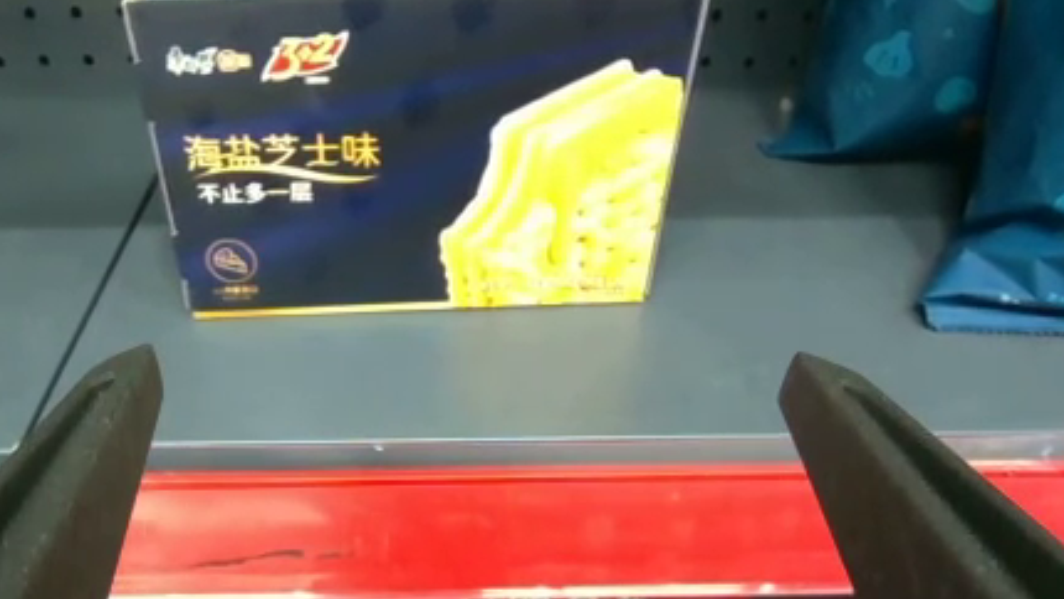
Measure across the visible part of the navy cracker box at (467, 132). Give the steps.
Actual size ≈ 18.6 cm
Endpoints: (152, 144), (681, 125)
Size in pixels = √((681 − 152)² + (144 − 125)²) = 529 px
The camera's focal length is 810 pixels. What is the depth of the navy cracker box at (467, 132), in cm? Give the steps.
Distance from the camera = focal length × actual size / size in pixels = 810 × 18.6 / 529 = 28.5 cm
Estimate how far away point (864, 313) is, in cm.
30.8
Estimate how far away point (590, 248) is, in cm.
31.7
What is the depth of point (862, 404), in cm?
11.2
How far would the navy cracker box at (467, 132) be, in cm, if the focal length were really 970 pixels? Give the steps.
Distance from the camera = focal length × actual size / size in pixels = 970 × 18.6 / 529 = 34.1 cm
